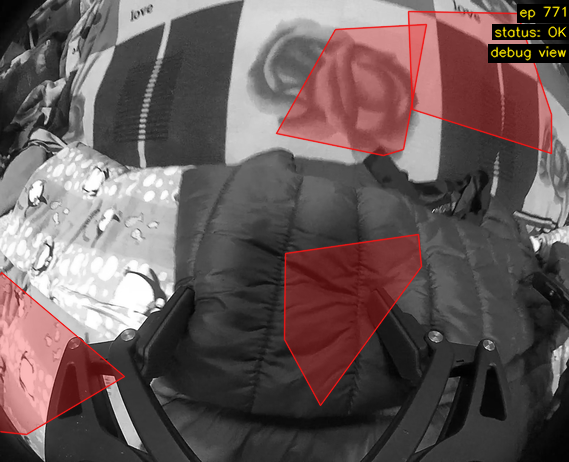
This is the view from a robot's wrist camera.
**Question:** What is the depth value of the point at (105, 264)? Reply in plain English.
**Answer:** 14.7 cm from the camera.

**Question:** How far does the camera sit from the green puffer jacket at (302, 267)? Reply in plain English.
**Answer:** Looks like 11.6 cm.

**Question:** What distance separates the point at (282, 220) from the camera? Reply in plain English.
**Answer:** Maybe 13.3 cm.

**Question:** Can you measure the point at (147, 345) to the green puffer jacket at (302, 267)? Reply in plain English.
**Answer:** About 8.5 cm apart.

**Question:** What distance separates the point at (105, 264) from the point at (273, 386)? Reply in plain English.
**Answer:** I'd say 17.2 cm.

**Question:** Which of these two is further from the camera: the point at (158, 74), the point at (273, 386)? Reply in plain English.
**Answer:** Looks like the point at (158, 74).

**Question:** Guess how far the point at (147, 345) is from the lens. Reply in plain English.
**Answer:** The depth is 6.2 cm.

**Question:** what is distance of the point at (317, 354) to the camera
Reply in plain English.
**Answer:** The depth is 8.9 cm.

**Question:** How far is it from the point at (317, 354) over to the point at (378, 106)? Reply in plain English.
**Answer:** I get 24.5 cm.

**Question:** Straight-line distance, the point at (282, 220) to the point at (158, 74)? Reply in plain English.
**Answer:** Approximately 29.7 cm.

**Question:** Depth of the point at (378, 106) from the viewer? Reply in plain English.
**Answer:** Its depth is about 20.0 cm.

